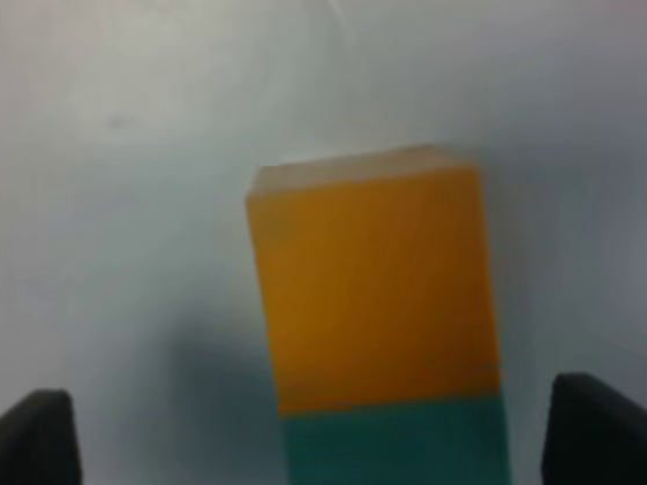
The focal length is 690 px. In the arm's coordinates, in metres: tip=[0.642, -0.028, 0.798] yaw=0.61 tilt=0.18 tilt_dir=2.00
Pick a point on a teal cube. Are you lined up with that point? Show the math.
Teal cube: pixel (399, 464)
Spot straight below the gripper: (302, 422)
Error right in the picture ≈ 0.015 m
Error up in the picture ≈ -0.004 m
Picture right, in the arm's axes = (cos(yaw), sin(yaw)) = (cos(0.61), sin(0.61)) = (0.820, 0.573)
Picture up, in the arm's axes = (-sin(yaw), cos(yaw)) = (-0.573, 0.820)
Move = error right · picture right + error up · picture up = 0.015 · (0.820, 0.573) + (-0.004) · (-0.573, 0.820) = (0.015, 0.005) m
New position = tip + move = (0.642, -0.028) + (0.015, 0.005) = (0.657, -0.023) m
Distance to move = √(0.015² + 0.005²) = 0.016 m
Lined up (within 0.02 m)? 0.016 < 0.02, so yes
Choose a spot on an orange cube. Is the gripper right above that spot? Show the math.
Orange cube: pixel (376, 286)
Spot straight below the gripper: (302, 422)
Error right in the picture ≈ 0.011 m
Error up in the picture ≈ 0.025 m
Picture right, in the arm's axes = (cos(yaw), sin(yaw)) = (cos(0.61), sin(0.61)) = (0.820, 0.573)
Picture up, in the arm's axes = (-sin(yaw), cos(yaw)) = (-0.573, 0.820)
Move = error right · picture right + error up · picture up = 0.011 · (0.820, 0.573) + 0.025 · (-0.573, 0.820) = (-0.005, 0.027) m
New position = tip + move = (0.642, -0.028) + (-0.005, 0.027) = (0.637, -0.001) m
Distance to move = √((-0.005)² + 0.027²) = 0.027 m
Lined up (within 0.02 m)? 0.027 ≥ 0.02, so no
